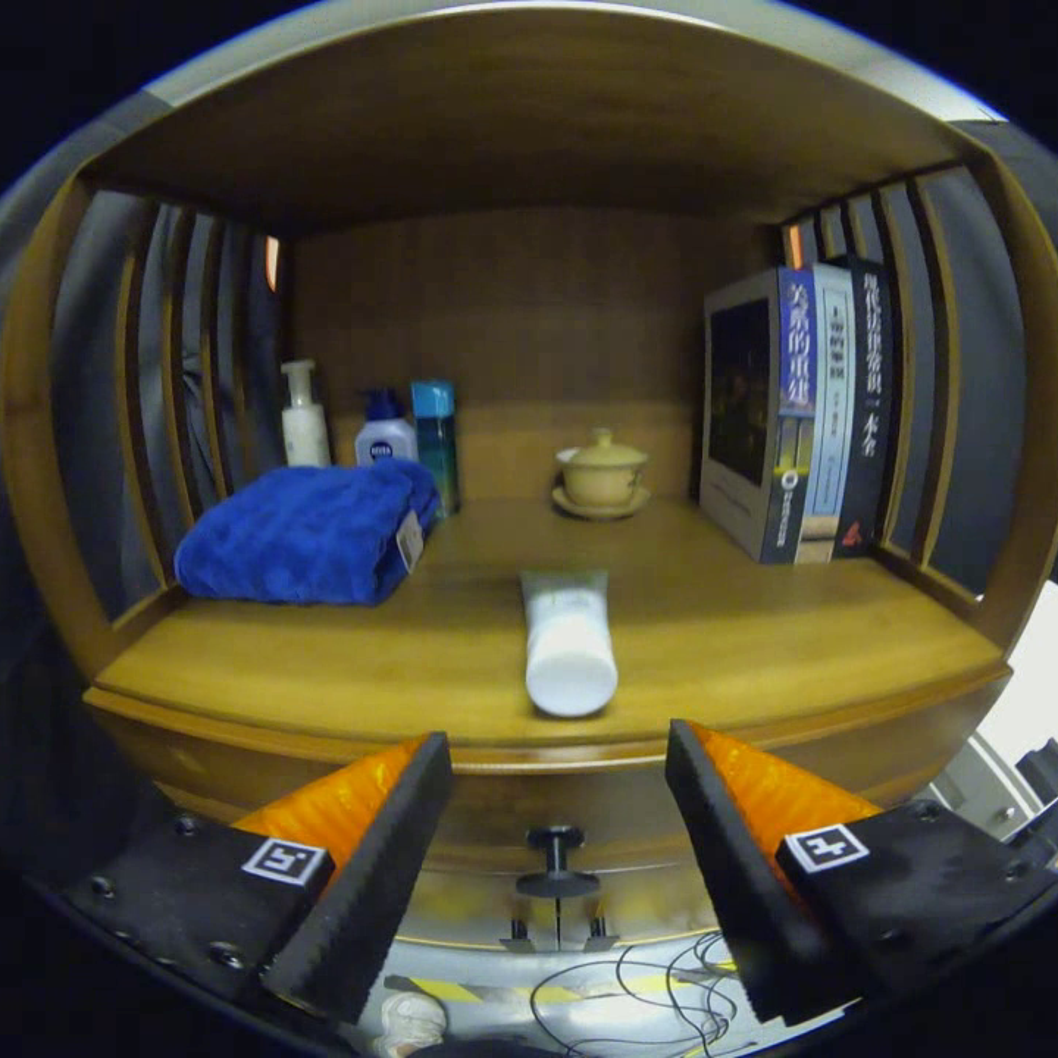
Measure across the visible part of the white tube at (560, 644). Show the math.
True size: about 3.7 cm
Edge pixels: (526, 646), (611, 642)
Apparent size = sqrt((611 - 526)^2 + (646 - 642)^2) = 85 px
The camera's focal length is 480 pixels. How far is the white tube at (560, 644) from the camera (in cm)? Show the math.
Depth = focal length * true size / apparent size = 480 * 3.7 / 85 = 20.9 cm
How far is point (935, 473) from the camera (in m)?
0.266
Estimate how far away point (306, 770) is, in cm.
17.9
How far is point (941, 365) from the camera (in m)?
0.234
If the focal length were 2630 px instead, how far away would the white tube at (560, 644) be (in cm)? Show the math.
Depth = focal length * true size / apparent size = 2630 * 3.7 / 85 = 114.5 cm
